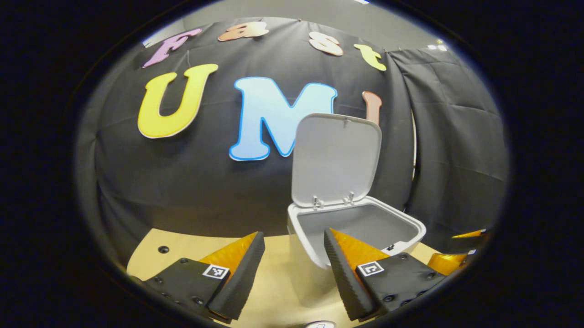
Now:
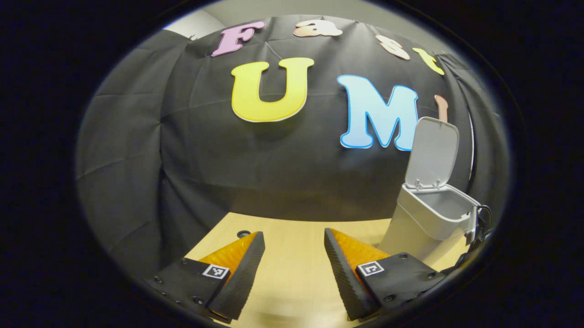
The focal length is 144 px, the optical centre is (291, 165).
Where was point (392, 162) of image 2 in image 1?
hidden
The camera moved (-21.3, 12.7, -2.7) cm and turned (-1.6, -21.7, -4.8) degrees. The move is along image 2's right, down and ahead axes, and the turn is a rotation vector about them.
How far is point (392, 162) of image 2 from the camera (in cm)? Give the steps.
Same point in image 1: hidden, so can't triangulate
Estimated depth ~ 45.8 cm
